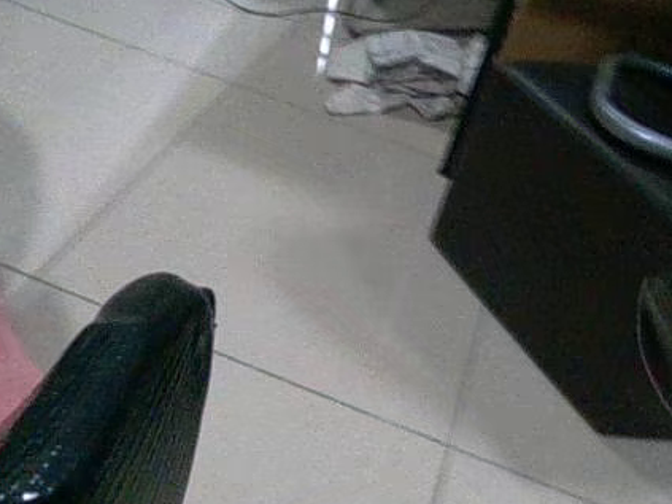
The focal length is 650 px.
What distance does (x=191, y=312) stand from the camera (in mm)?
85

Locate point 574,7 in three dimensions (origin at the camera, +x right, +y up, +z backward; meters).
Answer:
(0.375, 0.384, -0.985)

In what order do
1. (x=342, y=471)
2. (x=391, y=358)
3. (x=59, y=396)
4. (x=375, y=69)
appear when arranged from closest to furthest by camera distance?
(x=59, y=396) < (x=342, y=471) < (x=391, y=358) < (x=375, y=69)

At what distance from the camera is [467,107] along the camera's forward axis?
1.008m

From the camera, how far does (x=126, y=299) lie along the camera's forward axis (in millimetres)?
83

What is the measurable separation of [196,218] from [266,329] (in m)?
0.214

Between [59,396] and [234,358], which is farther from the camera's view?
[234,358]

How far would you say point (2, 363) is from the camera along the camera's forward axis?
51.6cm

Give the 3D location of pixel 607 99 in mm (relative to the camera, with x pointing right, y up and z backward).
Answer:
(290, 162, -668)

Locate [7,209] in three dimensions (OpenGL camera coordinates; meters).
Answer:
(-0.443, 0.058, -0.902)

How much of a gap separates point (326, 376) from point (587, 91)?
18.16 inches

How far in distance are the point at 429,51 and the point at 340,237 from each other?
43.2cm

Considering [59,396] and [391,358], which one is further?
[391,358]

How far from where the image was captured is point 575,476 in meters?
0.741

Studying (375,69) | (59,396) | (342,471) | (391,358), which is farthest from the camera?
(375,69)

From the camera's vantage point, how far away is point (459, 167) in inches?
34.14

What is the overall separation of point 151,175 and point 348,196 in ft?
0.974

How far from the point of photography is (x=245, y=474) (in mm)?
690

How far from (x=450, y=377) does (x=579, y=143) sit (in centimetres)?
32.9

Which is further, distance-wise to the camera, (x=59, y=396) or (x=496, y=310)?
(x=496, y=310)

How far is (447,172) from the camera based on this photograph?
108.4 cm

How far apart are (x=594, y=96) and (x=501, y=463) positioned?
43.0cm

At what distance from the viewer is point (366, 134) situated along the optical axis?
1137 mm
